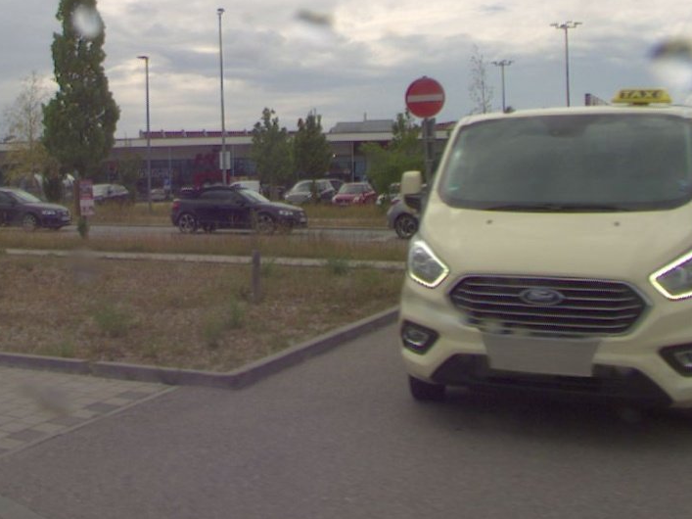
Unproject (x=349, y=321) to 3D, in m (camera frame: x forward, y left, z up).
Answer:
(10.40, 0.00, -0.63)

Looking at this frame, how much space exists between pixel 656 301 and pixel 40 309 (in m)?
7.83

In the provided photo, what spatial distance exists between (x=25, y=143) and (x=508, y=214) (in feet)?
147

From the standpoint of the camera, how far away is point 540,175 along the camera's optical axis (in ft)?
25.9

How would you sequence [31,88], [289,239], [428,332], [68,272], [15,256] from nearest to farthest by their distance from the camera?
[428,332] < [68,272] < [15,256] < [289,239] < [31,88]

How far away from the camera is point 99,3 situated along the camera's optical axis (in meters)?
23.1

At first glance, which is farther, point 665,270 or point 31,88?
point 31,88

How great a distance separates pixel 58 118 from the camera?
73.3ft

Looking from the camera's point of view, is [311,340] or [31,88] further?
[31,88]

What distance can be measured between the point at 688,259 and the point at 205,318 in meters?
5.62

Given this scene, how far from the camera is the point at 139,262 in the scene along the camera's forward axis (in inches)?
668

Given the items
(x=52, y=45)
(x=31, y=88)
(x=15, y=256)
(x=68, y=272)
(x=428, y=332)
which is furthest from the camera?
(x=31, y=88)

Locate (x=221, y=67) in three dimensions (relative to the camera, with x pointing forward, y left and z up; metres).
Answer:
(50.65, 6.62, 9.84)

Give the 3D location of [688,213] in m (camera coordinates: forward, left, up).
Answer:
(6.13, -1.95, 0.27)

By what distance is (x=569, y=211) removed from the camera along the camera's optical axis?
618 centimetres

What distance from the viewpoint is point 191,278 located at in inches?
573

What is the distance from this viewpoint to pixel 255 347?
29.1 ft

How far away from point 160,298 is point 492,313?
6943 mm

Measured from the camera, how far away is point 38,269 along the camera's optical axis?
16.7 metres

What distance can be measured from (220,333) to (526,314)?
3735mm

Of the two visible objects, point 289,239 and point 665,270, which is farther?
point 289,239

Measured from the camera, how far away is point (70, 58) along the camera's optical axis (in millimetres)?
22309

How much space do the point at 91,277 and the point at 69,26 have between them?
30.5 ft
